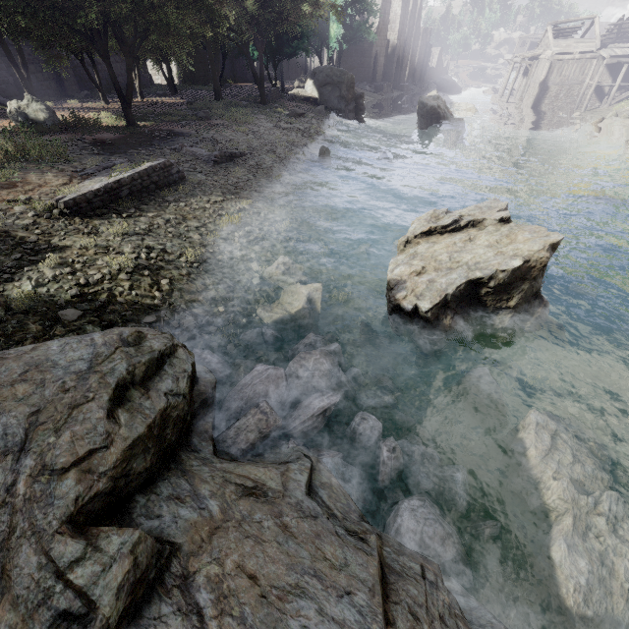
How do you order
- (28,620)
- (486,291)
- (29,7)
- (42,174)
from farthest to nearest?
(29,7) > (42,174) > (486,291) > (28,620)

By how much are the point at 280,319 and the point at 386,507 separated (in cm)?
392

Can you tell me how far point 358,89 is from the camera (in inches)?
1826

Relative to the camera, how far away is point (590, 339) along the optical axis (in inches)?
286

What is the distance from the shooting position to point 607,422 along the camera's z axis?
561 centimetres

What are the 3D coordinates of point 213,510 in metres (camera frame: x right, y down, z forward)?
(-0.90, 1.76, 2.82)

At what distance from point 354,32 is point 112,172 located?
40.1m

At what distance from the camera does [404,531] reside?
364 centimetres

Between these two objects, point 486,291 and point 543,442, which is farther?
point 486,291

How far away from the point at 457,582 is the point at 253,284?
6.12 m

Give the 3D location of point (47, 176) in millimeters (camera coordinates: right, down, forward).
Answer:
(-7066, -3657, 8328)

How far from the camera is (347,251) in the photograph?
9523 millimetres

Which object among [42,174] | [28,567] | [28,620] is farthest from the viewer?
[42,174]

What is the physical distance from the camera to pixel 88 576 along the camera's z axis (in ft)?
6.67

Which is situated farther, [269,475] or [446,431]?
[446,431]

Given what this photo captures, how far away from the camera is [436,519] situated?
3.85 meters

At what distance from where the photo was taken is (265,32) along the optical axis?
838 inches

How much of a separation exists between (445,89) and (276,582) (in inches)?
3237

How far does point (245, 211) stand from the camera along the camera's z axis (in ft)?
31.6

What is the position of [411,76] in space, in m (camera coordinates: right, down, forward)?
(20.30, -49.97, 65.94)

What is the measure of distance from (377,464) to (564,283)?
8684 mm

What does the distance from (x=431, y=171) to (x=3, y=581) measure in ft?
69.5

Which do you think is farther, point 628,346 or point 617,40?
point 617,40
